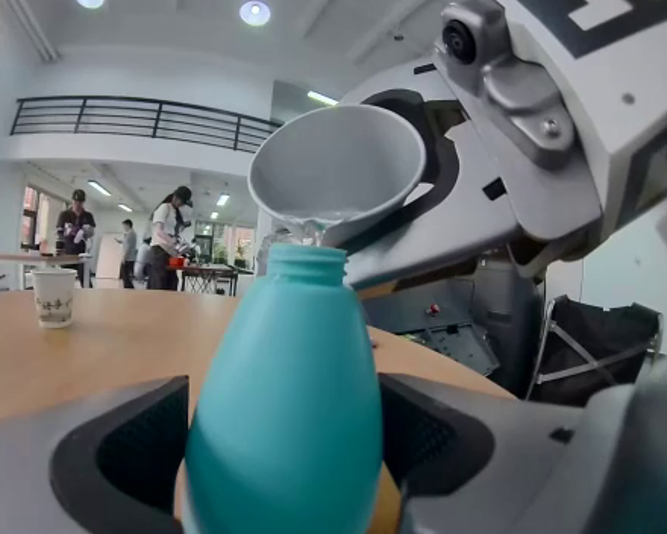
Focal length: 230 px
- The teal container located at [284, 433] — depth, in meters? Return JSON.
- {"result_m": 0.056}
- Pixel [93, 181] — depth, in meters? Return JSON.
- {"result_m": 2.930}
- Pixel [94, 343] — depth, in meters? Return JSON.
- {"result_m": 0.188}
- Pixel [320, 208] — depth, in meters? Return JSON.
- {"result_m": 0.131}
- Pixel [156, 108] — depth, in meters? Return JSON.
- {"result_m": 2.679}
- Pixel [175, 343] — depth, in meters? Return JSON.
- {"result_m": 0.263}
